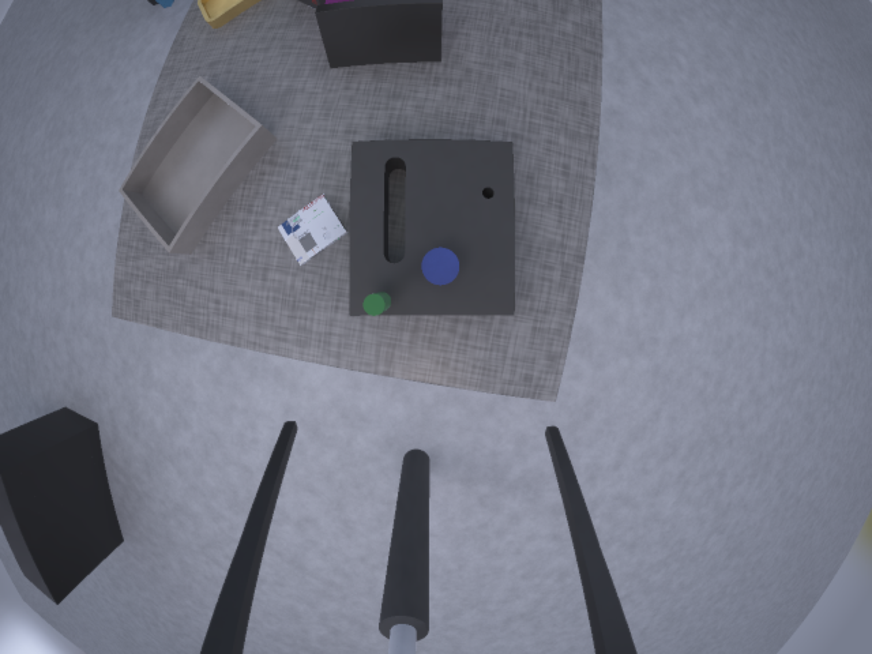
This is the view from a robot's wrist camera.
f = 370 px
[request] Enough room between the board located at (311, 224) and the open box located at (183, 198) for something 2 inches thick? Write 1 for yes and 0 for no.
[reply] 1
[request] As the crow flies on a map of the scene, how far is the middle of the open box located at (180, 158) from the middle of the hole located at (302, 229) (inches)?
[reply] around 8 inches
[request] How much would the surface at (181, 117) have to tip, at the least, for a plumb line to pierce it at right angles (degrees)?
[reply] around 89 degrees
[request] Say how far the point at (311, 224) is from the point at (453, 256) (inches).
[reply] around 7 inches
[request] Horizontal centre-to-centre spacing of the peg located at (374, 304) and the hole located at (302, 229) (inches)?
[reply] around 5 inches
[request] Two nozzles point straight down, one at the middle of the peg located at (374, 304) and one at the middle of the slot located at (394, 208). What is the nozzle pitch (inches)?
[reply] around 4 inches
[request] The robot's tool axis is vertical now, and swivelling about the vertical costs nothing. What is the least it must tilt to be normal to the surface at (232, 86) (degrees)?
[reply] around 0 degrees
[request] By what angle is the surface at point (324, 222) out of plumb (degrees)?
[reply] around 90 degrees
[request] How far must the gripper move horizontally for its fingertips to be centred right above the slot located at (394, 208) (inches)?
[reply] around 6 inches
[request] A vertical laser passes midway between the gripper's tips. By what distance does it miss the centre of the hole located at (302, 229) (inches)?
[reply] around 8 inches
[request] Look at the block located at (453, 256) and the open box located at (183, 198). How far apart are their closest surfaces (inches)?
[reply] around 5 inches
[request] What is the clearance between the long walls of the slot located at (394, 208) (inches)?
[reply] around 1 inch
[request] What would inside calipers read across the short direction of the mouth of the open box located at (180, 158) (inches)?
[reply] around 6 inches
